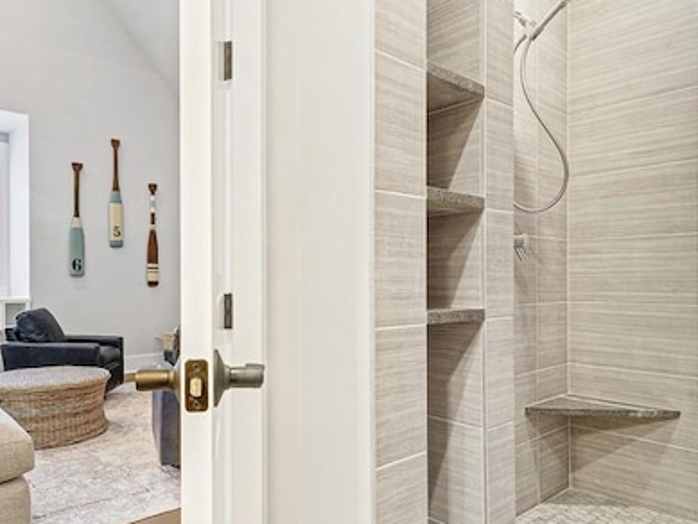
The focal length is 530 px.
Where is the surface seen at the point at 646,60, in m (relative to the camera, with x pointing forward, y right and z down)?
(2.49, 1.24, -0.85)

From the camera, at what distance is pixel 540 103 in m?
2.51

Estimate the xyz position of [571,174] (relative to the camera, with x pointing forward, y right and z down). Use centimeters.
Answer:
(266, 101, -40)

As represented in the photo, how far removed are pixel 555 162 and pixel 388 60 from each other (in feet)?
5.25

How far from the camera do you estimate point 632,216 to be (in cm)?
250

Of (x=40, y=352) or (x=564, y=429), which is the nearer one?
(x=564, y=429)

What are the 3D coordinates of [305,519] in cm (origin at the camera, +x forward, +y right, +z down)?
(125, -11, 62)

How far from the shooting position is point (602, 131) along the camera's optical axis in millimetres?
2591

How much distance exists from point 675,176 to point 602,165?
0.29 metres

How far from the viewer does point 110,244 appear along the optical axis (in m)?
5.33

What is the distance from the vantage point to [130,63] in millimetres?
5541

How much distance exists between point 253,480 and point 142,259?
15.7 feet

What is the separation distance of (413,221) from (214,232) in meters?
0.63

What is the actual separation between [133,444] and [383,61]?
2.73 meters

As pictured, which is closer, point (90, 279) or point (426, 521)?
point (426, 521)

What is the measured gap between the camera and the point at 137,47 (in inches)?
220

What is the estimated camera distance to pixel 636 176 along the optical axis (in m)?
2.50

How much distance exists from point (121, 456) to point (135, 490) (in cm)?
51

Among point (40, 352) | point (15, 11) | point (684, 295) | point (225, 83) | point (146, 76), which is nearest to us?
point (225, 83)

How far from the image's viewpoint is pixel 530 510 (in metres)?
2.36

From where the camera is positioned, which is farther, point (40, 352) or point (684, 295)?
point (40, 352)

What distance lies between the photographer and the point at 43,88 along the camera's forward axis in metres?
4.88

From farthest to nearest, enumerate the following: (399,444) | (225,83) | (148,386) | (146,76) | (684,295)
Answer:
(146,76)
(684,295)
(399,444)
(225,83)
(148,386)
